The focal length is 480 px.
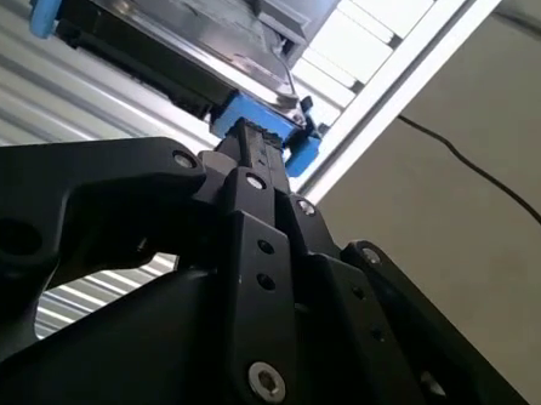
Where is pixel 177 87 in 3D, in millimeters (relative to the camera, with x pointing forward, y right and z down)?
(172, -34, -42)

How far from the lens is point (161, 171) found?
0.10 meters

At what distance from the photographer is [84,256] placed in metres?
0.10

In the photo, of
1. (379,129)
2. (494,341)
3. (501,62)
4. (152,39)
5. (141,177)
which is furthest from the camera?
(494,341)

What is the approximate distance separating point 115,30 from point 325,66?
7.95 inches

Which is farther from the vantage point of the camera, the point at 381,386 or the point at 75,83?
the point at 75,83

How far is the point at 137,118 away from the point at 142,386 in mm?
306

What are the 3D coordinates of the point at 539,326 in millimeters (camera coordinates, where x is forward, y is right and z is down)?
(1808, 951, 438)

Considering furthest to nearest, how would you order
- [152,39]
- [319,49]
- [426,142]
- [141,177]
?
1. [426,142]
2. [319,49]
3. [152,39]
4. [141,177]

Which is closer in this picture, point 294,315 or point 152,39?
point 294,315

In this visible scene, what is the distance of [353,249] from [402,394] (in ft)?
0.15

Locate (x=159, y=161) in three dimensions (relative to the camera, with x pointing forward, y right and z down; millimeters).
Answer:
(104, -24, -9)

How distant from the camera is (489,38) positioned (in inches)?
44.76

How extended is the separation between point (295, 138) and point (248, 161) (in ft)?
0.18

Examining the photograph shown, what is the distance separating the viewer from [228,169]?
0.13 metres

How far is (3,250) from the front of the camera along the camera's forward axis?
6.6 cm

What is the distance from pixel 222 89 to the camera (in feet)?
0.57

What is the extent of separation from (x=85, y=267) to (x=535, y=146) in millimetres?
1452

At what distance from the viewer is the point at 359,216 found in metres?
1.45

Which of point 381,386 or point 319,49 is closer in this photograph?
point 381,386

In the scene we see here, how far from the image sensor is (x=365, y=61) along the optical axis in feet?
1.09

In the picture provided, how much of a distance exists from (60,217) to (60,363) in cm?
2.4

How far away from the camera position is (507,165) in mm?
1363
